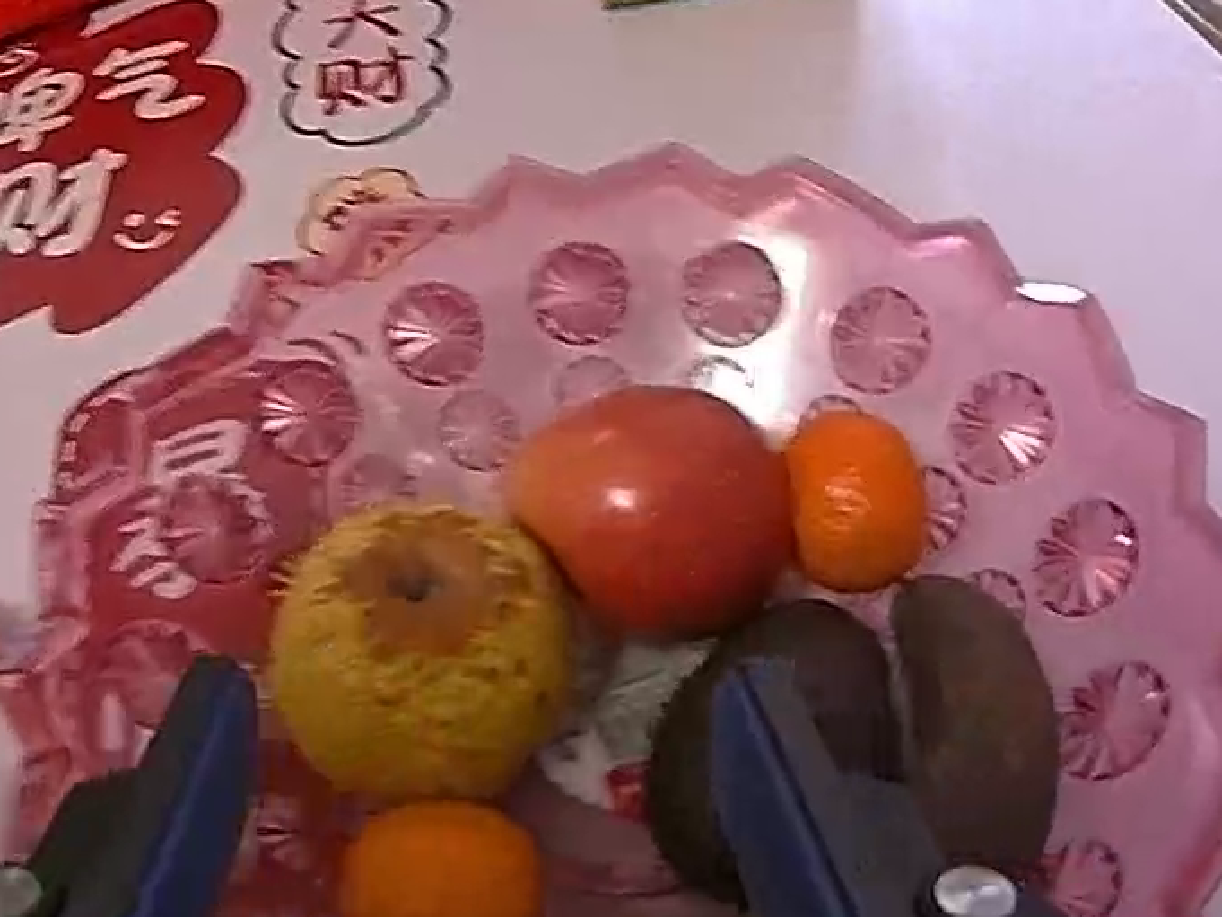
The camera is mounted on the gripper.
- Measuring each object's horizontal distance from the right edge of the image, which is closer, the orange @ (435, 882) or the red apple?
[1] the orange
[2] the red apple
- 2
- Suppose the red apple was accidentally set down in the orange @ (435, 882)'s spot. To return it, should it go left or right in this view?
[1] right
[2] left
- 1
